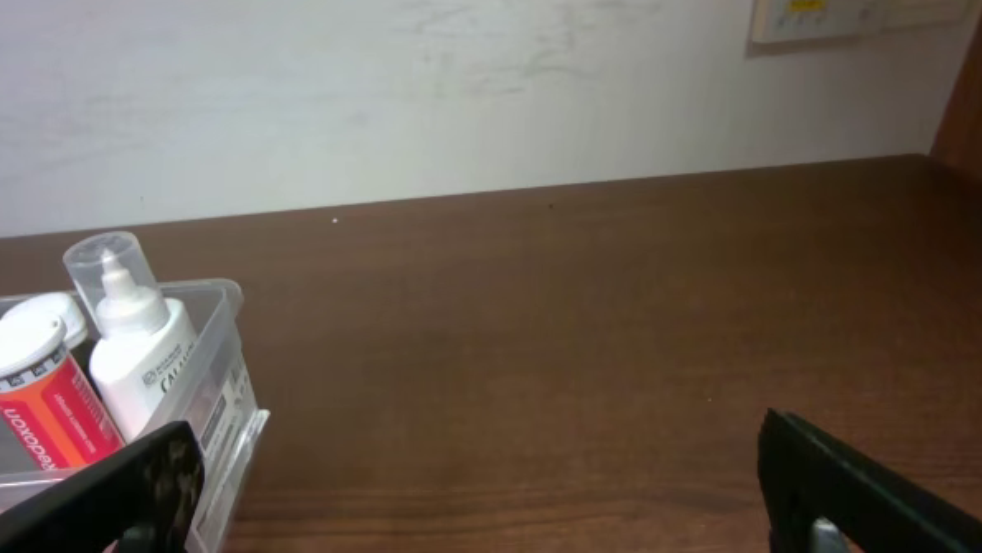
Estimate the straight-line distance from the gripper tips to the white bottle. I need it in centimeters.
About 20.9 centimeters.
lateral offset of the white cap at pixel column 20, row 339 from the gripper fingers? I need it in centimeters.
Left by 16.4 centimeters.
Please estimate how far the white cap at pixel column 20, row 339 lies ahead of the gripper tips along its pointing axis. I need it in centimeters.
About 9.4 centimeters.
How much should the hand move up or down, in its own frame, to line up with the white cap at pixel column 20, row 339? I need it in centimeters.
Down by 4.0 centimeters.
